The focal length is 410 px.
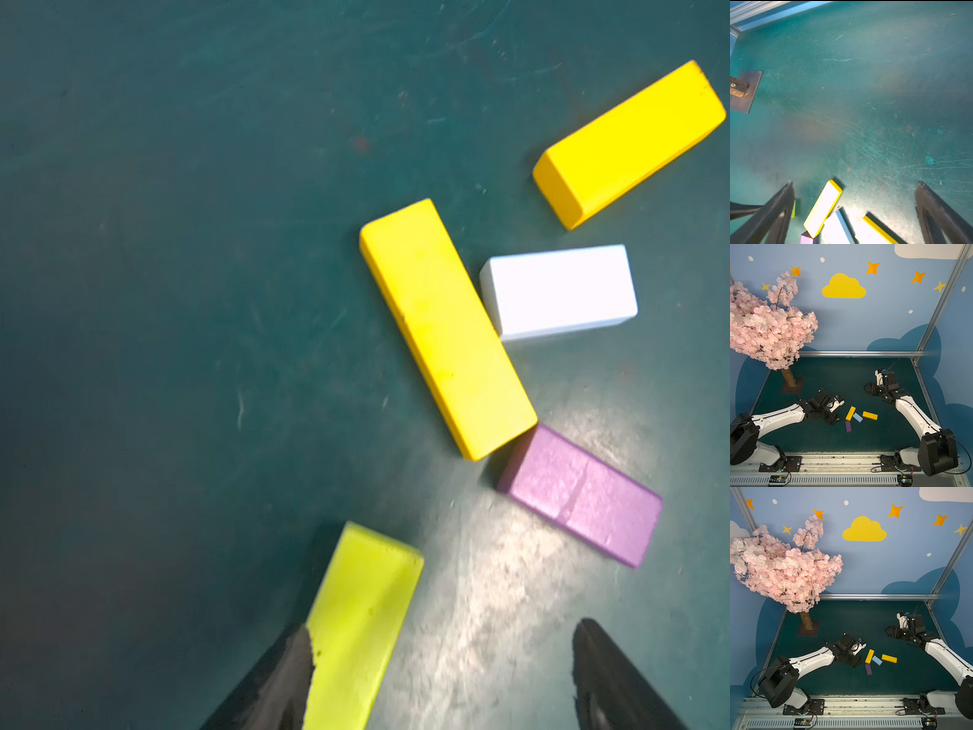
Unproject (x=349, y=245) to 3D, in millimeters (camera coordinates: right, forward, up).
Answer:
(-4, 165, 42)

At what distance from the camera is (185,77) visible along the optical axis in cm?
17.3

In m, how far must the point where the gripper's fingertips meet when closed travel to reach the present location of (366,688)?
0.057

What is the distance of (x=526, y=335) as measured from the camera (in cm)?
15.4

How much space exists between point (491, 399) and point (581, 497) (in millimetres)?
49

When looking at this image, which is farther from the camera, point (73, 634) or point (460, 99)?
point (460, 99)

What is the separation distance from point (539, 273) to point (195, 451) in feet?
0.455

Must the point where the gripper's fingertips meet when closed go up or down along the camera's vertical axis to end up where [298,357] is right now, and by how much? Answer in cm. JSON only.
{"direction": "up", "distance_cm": 5.8}

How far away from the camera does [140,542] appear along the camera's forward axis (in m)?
0.149

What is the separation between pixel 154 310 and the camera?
0.160 metres

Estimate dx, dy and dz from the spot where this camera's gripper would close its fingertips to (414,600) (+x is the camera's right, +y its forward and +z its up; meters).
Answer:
(0.001, 0.056, -0.026)

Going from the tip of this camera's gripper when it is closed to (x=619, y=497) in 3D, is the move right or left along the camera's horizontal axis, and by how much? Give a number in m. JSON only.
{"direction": "right", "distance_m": 0.077}

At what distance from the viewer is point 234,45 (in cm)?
17.5

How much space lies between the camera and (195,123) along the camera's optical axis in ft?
0.558

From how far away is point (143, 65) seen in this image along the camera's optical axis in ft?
0.568

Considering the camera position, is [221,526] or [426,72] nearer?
[221,526]

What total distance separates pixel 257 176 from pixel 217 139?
1.9 centimetres

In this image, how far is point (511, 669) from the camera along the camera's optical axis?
5.60 inches

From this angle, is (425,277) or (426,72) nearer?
(425,277)

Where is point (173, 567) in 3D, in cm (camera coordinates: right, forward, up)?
(-6.2, 14.8, -6.3)

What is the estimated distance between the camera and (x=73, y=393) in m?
0.156

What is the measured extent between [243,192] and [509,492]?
143mm

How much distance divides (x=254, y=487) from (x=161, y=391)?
44 mm

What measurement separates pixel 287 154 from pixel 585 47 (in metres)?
0.143

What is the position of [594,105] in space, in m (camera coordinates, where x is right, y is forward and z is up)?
(0.105, 0.175, 0.110)
